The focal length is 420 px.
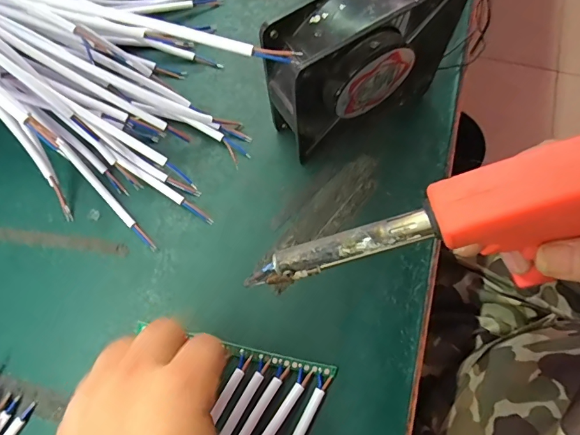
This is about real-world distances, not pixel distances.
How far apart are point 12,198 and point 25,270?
0.203ft

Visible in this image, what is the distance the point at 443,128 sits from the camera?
33.7 cm

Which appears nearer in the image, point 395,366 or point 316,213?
point 395,366

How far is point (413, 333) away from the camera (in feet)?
0.95

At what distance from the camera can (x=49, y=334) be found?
30.3 cm

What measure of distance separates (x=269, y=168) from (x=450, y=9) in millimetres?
161

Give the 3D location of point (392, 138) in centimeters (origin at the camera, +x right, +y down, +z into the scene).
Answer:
(8.2, -6.5, 34.2)

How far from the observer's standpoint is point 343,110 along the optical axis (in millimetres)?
285

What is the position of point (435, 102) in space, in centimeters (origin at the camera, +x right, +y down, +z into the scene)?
(11.8, -9.4, 34.6)

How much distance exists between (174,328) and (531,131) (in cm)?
143.7

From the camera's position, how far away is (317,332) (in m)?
0.29

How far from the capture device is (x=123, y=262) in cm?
31.3

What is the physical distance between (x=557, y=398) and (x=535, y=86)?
1215mm

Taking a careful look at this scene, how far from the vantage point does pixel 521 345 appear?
0.36m

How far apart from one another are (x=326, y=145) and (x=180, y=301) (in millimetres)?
159

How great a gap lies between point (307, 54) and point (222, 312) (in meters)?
0.18

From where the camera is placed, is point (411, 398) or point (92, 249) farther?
point (92, 249)

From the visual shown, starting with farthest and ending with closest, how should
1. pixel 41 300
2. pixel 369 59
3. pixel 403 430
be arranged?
pixel 41 300 → pixel 403 430 → pixel 369 59

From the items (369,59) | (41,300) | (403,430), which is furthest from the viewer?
(41,300)

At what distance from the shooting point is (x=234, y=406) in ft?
0.90

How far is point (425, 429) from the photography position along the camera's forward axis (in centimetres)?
36.9

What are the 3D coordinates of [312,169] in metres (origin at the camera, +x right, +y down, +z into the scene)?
(0.017, -0.037, 0.327)

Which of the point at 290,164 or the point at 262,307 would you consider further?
the point at 290,164
